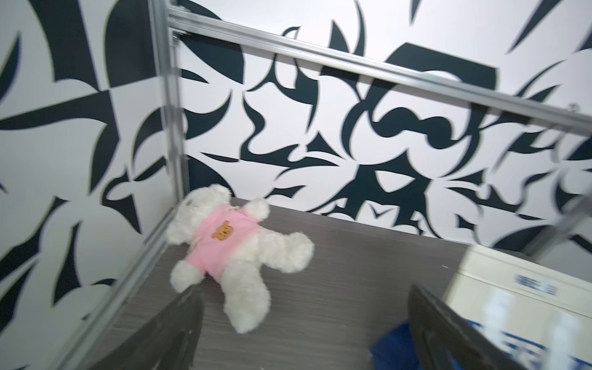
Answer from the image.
the point at (527, 196) or the point at (63, 86) nearer to camera
Answer in a sentence. -> The point at (63, 86) sits closer.
the point at (151, 361) or the point at (169, 46) nearer to camera
Answer in a sentence. -> The point at (151, 361) sits closer.
From this vantage point, how far off is the point at (361, 53)? Tell me briefly. -> About 436 millimeters from the camera.
At what distance from the camera does the point at (110, 282) appear? Tell me briefly. -> Around 417 millimeters.
